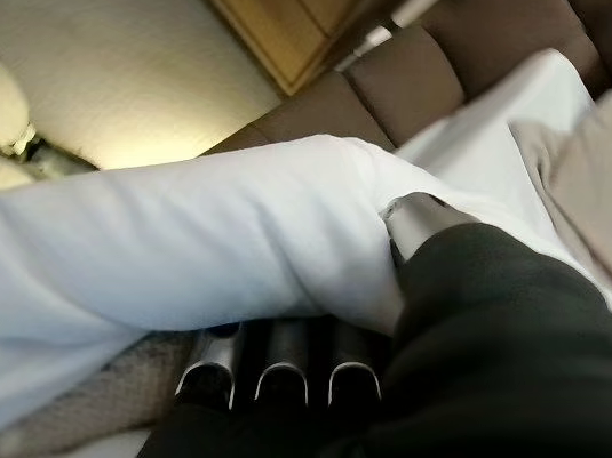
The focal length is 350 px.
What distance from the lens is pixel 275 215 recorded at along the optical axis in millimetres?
80

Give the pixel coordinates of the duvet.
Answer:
(205,244)

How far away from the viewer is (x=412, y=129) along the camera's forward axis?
20.89 inches

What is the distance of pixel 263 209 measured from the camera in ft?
0.26

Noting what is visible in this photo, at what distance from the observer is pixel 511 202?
1.180 ft

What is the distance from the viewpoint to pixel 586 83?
51.7 centimetres

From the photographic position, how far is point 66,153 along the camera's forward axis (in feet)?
1.61

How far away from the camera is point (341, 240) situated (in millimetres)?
81
